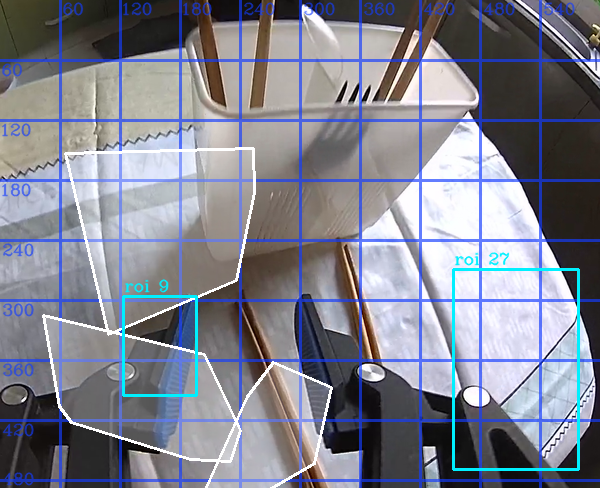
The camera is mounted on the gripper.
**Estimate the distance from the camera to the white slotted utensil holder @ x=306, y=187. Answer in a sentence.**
Along the camera's viewing axis, the white slotted utensil holder @ x=306, y=187 is 0.186 metres out.

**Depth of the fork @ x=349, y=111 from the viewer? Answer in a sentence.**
Seen from the camera, the fork @ x=349, y=111 lies at a depth of 0.136 metres.

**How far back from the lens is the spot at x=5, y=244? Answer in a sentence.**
In camera coordinates, the spot at x=5, y=244 has a depth of 0.216 metres.

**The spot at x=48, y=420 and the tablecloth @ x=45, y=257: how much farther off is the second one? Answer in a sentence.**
The camera's distance to the tablecloth @ x=45, y=257 is greater than its distance to the spot at x=48, y=420 by 0.164 metres.

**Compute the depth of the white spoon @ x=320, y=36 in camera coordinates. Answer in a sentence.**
Seen from the camera, the white spoon @ x=320, y=36 lies at a depth of 0.161 metres.

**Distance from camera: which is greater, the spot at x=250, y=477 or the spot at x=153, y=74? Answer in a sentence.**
Between the spot at x=250, y=477 and the spot at x=153, y=74, the more distant from the lens is the spot at x=153, y=74.

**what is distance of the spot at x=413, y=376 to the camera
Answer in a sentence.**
The estimated depth of the spot at x=413, y=376 from the camera is 0.258 metres.

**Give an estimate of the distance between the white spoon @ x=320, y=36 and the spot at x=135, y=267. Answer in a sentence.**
Taking depth into account, the white spoon @ x=320, y=36 and the spot at x=135, y=267 are 0.199 metres apart.

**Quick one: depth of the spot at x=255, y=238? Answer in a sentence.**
The distance between the lens and the spot at x=255, y=238 is 0.233 metres.

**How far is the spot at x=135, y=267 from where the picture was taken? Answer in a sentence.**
Along the camera's viewing axis, the spot at x=135, y=267 is 0.241 metres out.

